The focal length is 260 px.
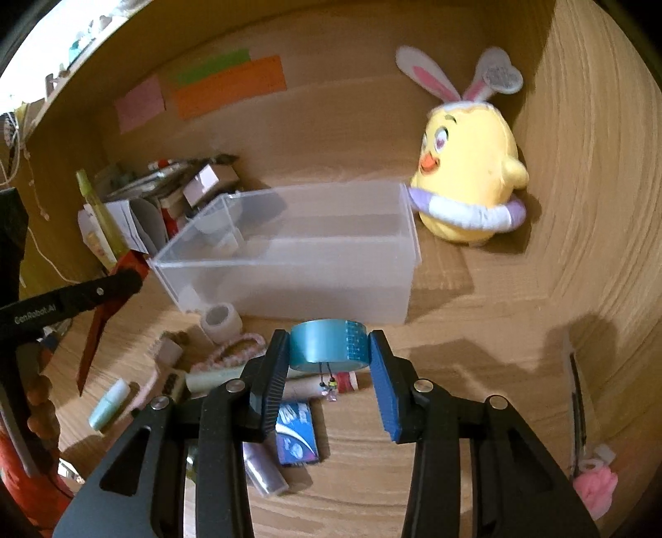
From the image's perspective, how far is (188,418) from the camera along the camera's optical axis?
6.5 centimetres

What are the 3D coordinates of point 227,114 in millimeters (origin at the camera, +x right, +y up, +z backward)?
(-165, 269, -345)

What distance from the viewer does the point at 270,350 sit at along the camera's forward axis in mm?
101

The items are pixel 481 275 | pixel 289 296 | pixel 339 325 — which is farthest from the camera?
pixel 481 275

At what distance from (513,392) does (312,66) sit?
45.7cm

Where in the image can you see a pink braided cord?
(235,355)

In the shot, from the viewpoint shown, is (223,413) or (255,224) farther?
(255,224)

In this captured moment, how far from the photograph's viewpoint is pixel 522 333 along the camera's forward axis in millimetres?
183

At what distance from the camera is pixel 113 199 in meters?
0.314

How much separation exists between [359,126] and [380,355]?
0.356 meters

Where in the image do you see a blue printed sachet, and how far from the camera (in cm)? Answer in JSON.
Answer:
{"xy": [296, 431], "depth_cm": 15.3}

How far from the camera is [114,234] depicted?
13.02 inches

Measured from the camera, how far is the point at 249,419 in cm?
6.6

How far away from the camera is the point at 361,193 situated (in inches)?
11.98

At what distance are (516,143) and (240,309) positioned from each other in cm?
39.4

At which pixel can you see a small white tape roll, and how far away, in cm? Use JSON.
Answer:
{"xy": [221, 321], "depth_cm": 24.1}

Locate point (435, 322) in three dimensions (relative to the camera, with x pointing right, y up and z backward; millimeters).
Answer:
(100, -43, -216)

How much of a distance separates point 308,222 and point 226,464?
12.69 inches

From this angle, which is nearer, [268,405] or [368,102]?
[268,405]

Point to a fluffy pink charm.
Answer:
[596,489]

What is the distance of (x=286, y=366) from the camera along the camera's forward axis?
0.346 feet
